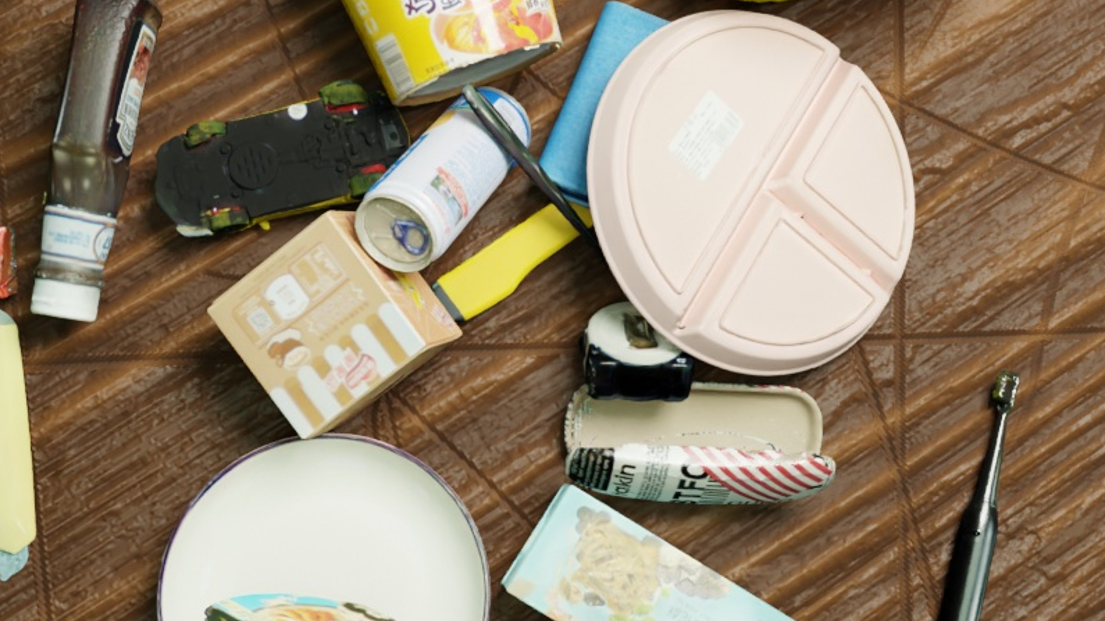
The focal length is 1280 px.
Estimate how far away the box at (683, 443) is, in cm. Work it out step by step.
Opposite edges: (565, 457), (833, 459)
Physical size across the view ~ 16.4 cm
Size in the image = sqrt((833 - 565)**2 + (459 - 457)**2) = 268 px
Depth = focal length * physical size / size in the image = 1280 * 16.4 / 268 = 78.3 cm
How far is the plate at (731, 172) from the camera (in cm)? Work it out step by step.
Opposite edges: (749, 11), (751, 376)
Physical size across the view ~ 22.3 cm
Size in the image = sqrt((751 - 749)**2 + (376 - 11)**2) = 365 px
Depth = focal length * physical size / size in the image = 1280 * 22.3 / 365 = 78.2 cm
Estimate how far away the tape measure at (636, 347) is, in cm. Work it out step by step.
Opposite edges: (582, 360), (694, 360)
Physical size across the view ~ 6.8 cm
Size in the image = 694 - 582 = 112 px
Depth = focal length * physical size / size in the image = 1280 * 6.8 / 112 = 77.7 cm
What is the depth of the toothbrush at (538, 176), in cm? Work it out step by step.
Opposite edges: (462, 87), (600, 247)
Physical size across the view ~ 12.7 cm
Size in the image = sqrt((600 - 462)**2 + (247 - 87)**2) = 211 px
Depth = focal length * physical size / size in the image = 1280 * 12.7 / 211 = 77.0 cm
